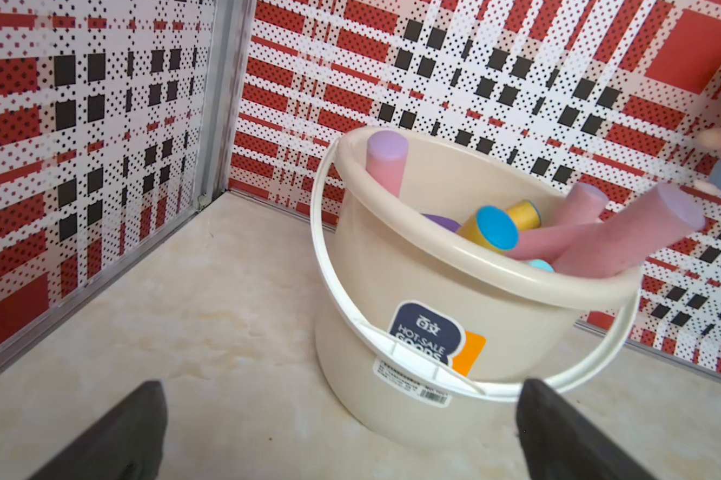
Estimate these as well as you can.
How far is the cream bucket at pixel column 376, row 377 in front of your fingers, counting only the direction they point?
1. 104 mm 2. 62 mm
1
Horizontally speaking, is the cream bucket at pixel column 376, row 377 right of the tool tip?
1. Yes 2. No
1
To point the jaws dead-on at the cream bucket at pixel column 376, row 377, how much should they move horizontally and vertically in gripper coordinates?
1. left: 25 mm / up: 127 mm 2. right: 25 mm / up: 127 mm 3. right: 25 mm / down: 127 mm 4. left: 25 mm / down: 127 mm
3
